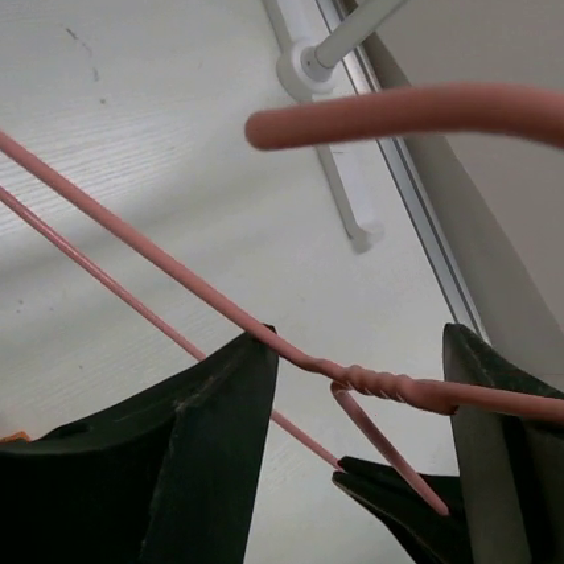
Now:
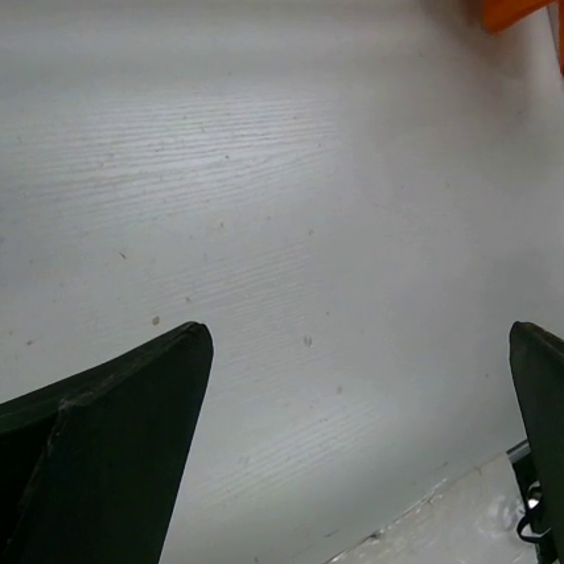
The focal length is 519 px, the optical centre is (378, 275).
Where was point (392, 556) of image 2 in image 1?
out of view
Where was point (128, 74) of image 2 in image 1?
out of view
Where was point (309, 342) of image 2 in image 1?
out of view
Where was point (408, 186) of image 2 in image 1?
hidden
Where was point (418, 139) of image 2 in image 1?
hidden
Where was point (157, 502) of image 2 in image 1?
on the gripper
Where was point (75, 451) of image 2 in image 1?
on the gripper
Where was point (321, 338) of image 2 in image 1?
out of view
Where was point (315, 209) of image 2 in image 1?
hidden
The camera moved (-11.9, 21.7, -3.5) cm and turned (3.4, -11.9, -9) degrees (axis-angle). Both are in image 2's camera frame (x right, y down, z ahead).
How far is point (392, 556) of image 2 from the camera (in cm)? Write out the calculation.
Same point in image 1: out of view, so can't triangulate
Depth ~ 40.2 cm
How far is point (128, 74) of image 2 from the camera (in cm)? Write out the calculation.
Same point in image 1: out of view, so can't triangulate
Depth ~ 34.3 cm
